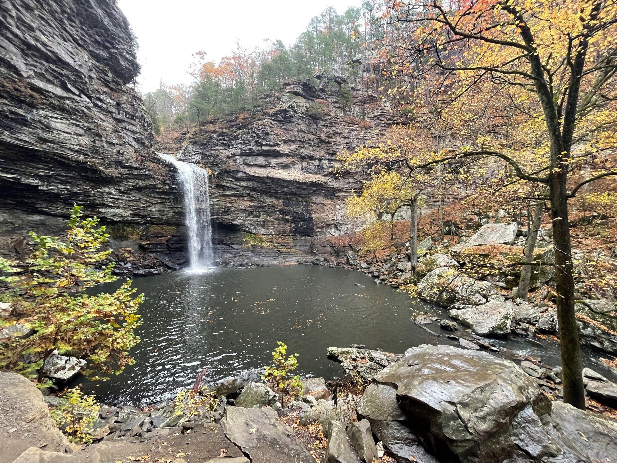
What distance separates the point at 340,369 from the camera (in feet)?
23.1

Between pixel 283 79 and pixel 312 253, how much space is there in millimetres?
30029

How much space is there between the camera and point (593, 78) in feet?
20.4

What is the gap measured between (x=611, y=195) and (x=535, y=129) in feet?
10.7

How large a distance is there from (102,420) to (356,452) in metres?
5.30

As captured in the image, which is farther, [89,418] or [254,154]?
[254,154]

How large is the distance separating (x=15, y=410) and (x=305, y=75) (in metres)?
45.6

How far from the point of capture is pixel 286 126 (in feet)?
109

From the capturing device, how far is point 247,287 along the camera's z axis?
17000 mm

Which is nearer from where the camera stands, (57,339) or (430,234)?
(57,339)

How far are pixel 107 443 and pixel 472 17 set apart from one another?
8459mm

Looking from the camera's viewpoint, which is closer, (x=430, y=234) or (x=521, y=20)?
(x=521, y=20)

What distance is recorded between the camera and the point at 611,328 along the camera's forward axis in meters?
6.89

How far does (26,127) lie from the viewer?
1506 cm

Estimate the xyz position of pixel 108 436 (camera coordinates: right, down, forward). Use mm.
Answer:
(-3540, 3636, 4082)

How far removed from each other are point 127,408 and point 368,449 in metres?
5.84

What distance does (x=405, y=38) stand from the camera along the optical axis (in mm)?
4133

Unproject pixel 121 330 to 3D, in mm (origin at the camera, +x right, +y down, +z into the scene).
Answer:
(-3660, 1939, 4520)

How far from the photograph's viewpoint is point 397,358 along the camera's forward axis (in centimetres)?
711

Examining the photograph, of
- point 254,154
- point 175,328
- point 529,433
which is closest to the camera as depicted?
point 529,433

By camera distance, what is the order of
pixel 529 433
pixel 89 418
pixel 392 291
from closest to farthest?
pixel 529 433
pixel 89 418
pixel 392 291

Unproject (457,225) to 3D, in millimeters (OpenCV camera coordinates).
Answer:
(13964, -559, 21641)

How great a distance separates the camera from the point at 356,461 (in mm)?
2695
